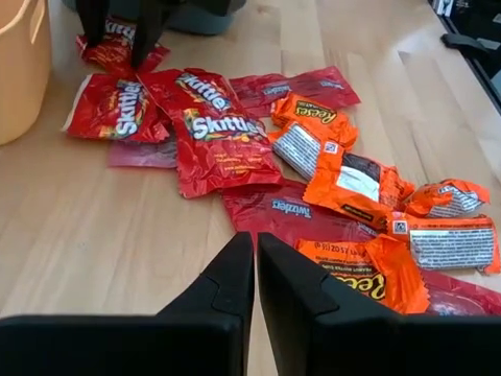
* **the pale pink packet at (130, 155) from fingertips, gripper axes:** left 2.9 inches, up 0.0 inches, forward 5.0 inches
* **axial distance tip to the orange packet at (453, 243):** 3.5 inches
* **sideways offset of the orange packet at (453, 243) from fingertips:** right 5.2 inches
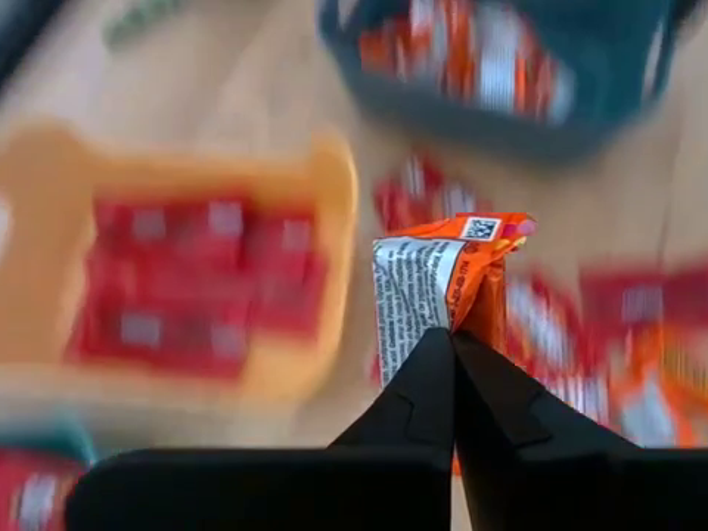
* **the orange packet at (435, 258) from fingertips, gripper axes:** left 0.2 inches, up 0.8 inches, forward 0.3 inches
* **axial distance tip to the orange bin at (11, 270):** 5.9 inches
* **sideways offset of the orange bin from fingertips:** left 9.2 inches
